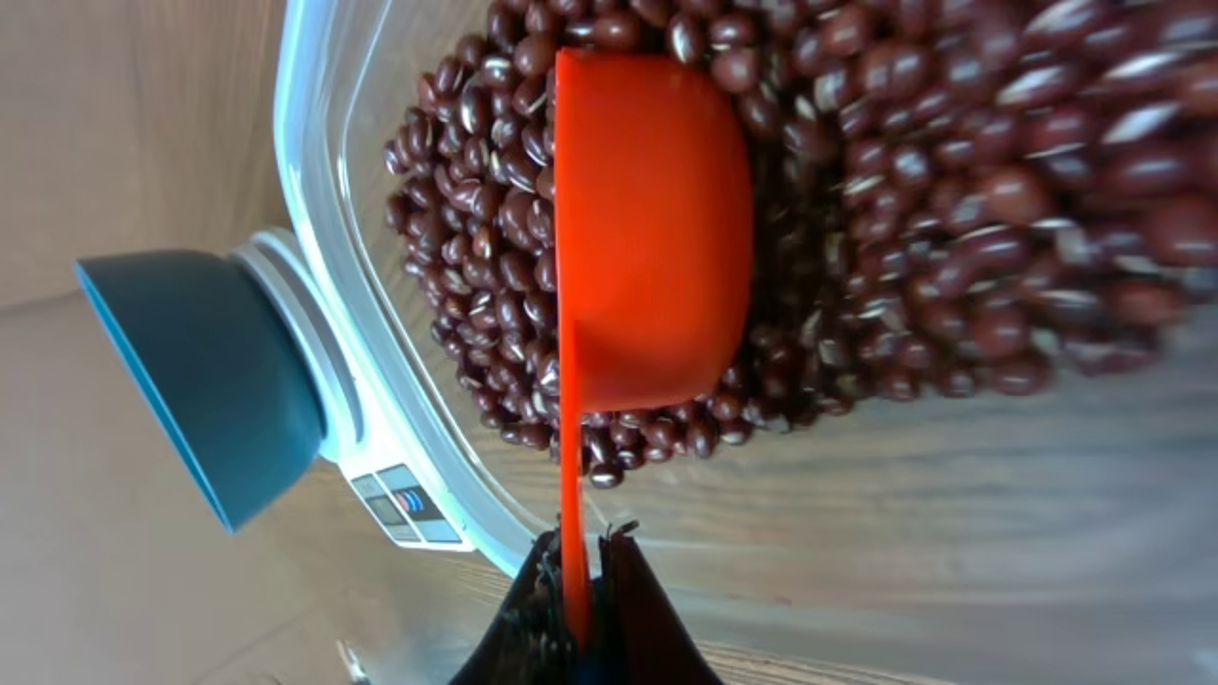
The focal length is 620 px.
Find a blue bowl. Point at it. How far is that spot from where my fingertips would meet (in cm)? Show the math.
Where the fingertips would meet: pixel (602, 566), depth ≈ 9.5 cm
Blue bowl: pixel (200, 335), depth ≈ 28.9 cm
Ahead = object depth - fingertip depth = 28.9 - 9.5 = 19.4 cm
Right of the fingertips ≈ -19.0 cm
Down from the fingertips ≈ -3.7 cm
Straight-line distance = √(ahead² + right² + down²) = √(19.4² + (-19.0)² + (-3.7)²) = 27.4 cm
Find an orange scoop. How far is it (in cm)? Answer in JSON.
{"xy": [653, 191], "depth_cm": 9.4}
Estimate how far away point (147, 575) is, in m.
0.922
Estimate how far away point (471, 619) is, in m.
0.448
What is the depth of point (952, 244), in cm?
8.4
